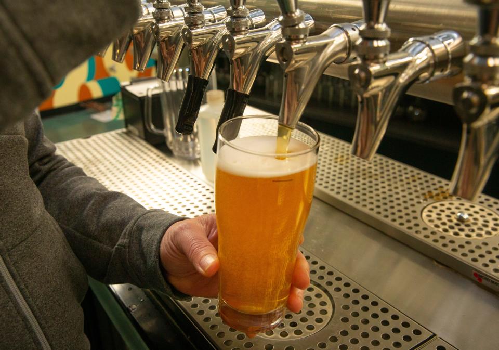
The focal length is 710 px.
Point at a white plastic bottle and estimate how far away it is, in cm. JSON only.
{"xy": [209, 130], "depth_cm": 104.7}
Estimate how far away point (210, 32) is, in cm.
66.0
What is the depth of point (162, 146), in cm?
123.0
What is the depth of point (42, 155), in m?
0.916
